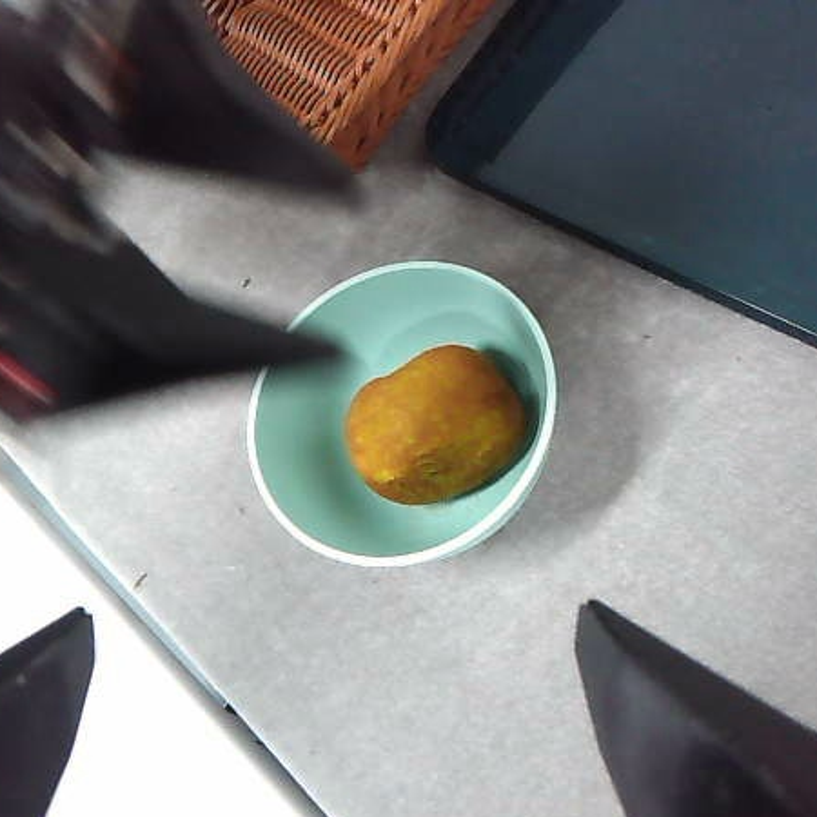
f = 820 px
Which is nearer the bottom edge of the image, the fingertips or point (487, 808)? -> Point (487, 808).
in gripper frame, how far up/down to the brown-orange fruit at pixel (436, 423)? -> Down 3.5 cm.
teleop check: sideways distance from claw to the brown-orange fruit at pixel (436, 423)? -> Right 3.7 cm.
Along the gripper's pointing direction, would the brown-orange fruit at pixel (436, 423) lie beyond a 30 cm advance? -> Nope.
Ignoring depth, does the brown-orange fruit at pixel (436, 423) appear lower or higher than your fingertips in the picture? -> Higher.
